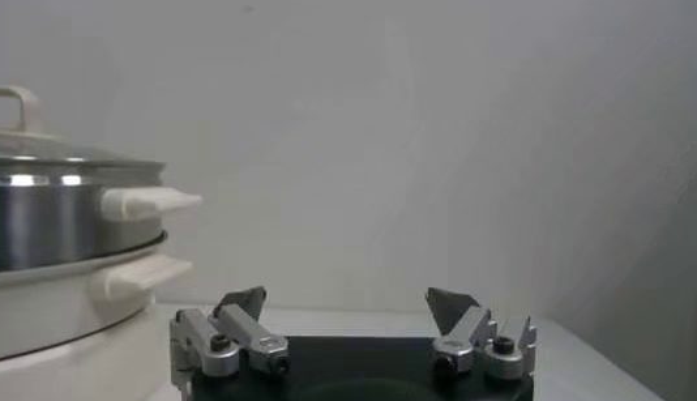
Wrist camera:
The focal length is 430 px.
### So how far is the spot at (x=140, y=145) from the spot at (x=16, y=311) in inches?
about 17.3 in

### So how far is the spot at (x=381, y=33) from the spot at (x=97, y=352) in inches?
about 21.5 in

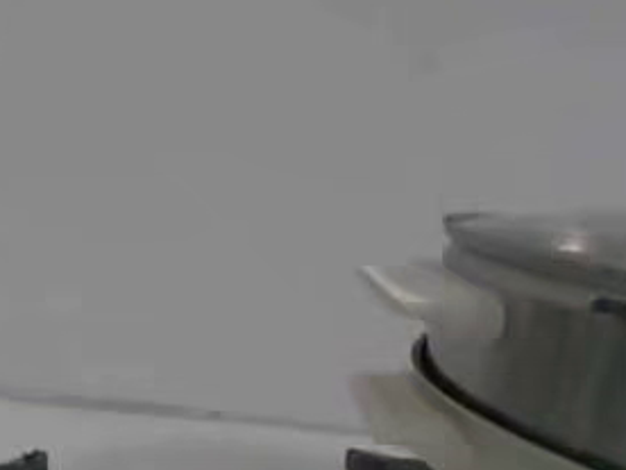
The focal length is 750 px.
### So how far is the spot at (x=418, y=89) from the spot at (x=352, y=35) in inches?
about 2.8 in

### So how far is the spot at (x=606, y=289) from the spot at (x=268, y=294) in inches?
about 15.4 in

